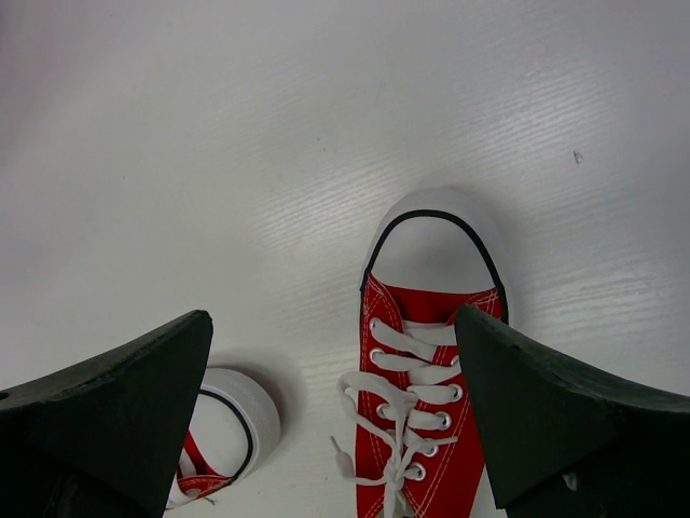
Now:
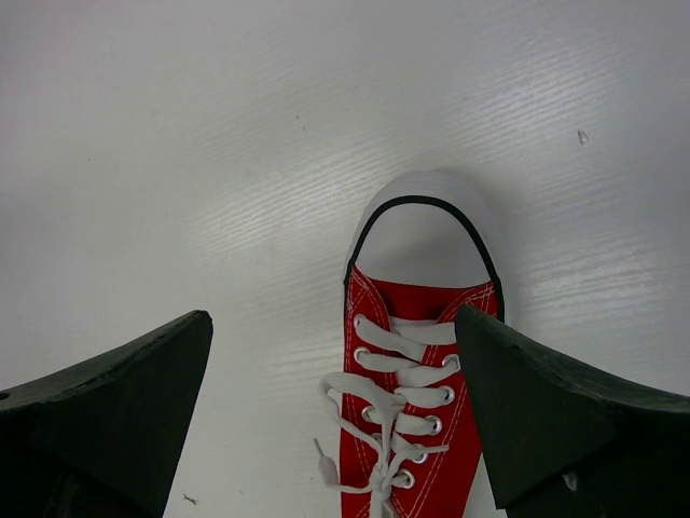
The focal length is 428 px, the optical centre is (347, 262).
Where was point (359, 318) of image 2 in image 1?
[375, 322]
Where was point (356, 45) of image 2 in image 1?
[372, 75]
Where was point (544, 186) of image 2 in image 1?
[544, 201]
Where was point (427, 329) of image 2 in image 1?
[437, 331]
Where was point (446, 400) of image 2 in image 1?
[455, 397]
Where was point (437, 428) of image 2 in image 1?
[446, 424]
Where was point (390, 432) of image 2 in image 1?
[403, 427]
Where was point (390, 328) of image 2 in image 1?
[403, 330]
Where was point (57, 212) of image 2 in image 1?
[93, 225]
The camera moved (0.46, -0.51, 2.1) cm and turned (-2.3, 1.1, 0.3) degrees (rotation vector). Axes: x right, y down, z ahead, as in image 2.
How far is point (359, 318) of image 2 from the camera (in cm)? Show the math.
Same point in image 1: (375, 322)
Lens distortion: small
Without the rotation = (375, 322) rotated by (2.3, -1.1, -0.3) degrees = (367, 304)
Shift in y = 304 - 318 = -14 px
Pixels from centre = 304 - 262 = 42 px
Depth = (focal length · move down - pixels from centre · move ahead) / shift = (428 · (-0.51) - 42 · 2.1) / (-14) = (-218.28 - 88.2) / (-14) = -306.48 / (-14) = 21.9 cm
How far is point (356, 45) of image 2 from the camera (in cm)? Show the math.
Same point in image 1: (372, 75)
Lens distortion: small
Without the rotation = (372, 75) rotated by (2.3, -1.1, -0.3) degrees = (363, 54)
Shift in y = 54 - 45 = 9 px, too small to triangulate
Depth ≈ 23.0 cm
